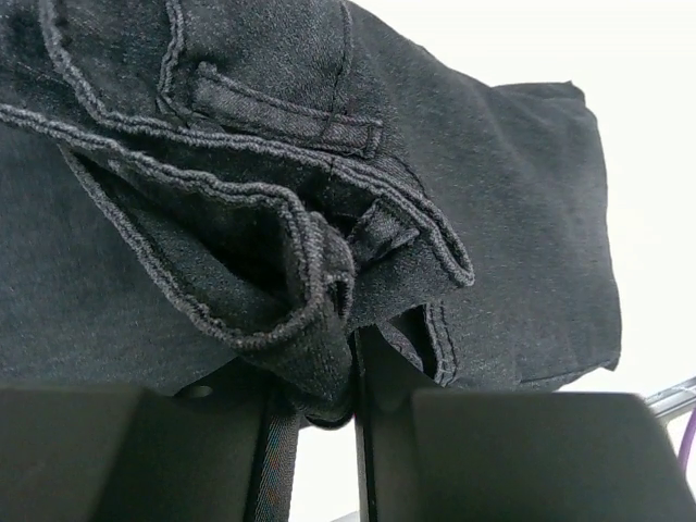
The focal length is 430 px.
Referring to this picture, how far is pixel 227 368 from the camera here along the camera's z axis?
0.09 metres

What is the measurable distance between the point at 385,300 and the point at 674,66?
40.5 cm

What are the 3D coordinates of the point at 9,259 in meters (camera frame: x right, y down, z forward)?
(-0.113, -0.003, 0.140)

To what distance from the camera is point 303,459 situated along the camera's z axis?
0.23 meters

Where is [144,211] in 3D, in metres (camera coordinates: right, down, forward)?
(-0.048, -0.013, 0.100)

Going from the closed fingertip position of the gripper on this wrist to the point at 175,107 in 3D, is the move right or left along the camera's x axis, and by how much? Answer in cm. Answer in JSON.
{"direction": "left", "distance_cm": 3.7}

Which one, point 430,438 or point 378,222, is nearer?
point 430,438

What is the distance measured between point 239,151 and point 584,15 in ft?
1.10

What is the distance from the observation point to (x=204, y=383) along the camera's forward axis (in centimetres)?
8.1

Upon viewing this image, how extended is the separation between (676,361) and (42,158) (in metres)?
0.47

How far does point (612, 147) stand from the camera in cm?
33.0

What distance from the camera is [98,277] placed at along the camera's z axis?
0.15m

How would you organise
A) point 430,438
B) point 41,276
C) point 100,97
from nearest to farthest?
point 430,438
point 100,97
point 41,276

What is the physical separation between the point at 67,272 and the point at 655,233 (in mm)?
413

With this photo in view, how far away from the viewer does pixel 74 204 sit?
0.14 metres

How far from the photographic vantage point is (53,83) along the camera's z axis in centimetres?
10.2

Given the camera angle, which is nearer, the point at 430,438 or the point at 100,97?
the point at 430,438

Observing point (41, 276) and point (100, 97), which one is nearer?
point (100, 97)

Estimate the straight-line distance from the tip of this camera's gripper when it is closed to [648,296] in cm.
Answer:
32.7

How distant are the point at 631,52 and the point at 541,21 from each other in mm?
99

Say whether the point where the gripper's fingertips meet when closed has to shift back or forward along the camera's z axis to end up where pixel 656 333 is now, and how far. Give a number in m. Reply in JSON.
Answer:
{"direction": "forward", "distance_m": 0.207}

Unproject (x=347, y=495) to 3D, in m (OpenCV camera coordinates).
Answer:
(-0.001, 0.128, 0.237)

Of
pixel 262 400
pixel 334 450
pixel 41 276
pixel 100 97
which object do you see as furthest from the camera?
pixel 334 450

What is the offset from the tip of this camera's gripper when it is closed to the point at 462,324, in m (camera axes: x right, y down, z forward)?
(0.048, 0.004, 0.006)

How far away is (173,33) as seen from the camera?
0.339 feet

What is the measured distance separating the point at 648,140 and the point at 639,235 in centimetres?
7.9

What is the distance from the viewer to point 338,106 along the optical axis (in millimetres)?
116
